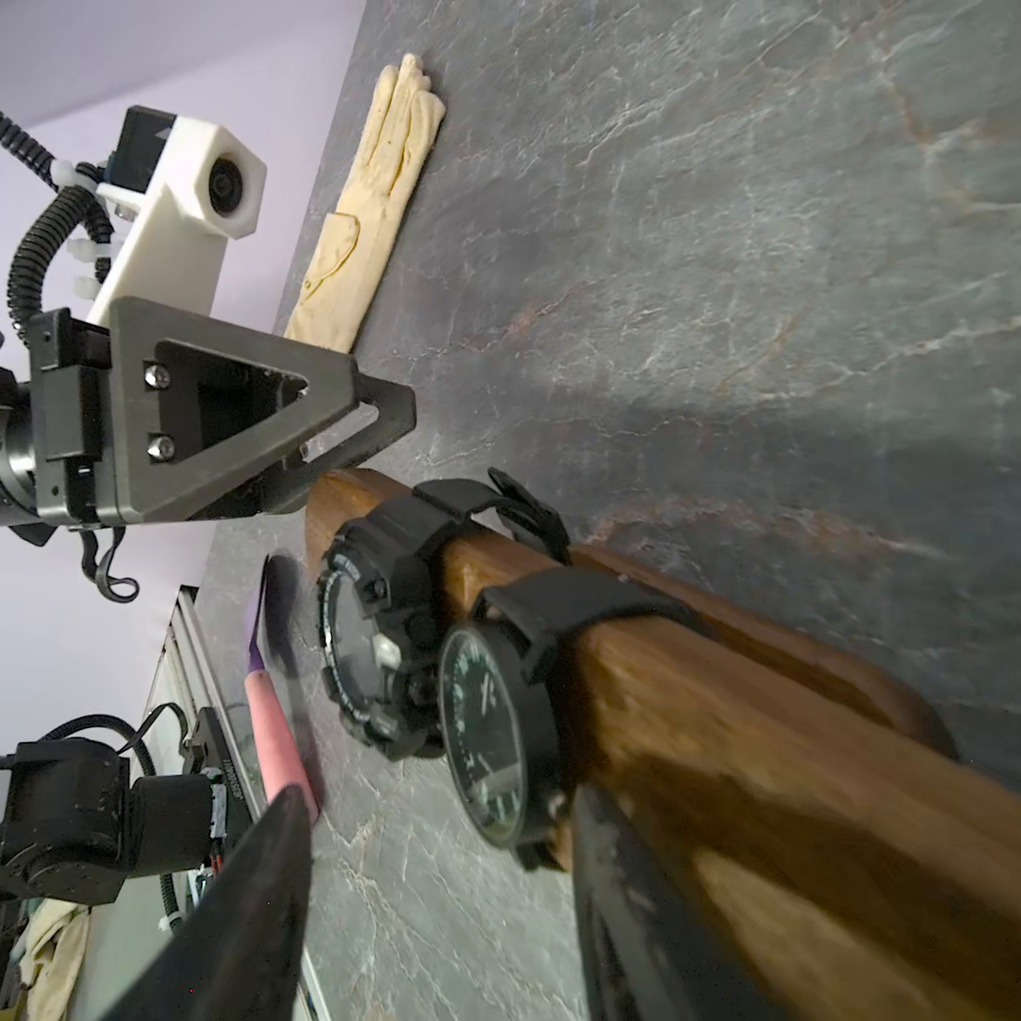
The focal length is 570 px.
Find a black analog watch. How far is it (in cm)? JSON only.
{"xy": [503, 657], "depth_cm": 10.9}
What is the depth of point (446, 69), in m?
0.402
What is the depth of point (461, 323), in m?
0.321
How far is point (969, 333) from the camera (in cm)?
14.0
